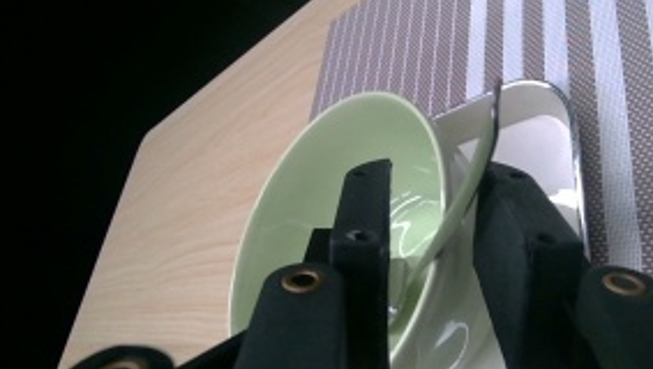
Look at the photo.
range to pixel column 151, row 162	72 centimeters.
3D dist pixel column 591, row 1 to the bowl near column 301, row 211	16 centimeters.
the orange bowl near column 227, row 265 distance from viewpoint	No orange bowl in view.
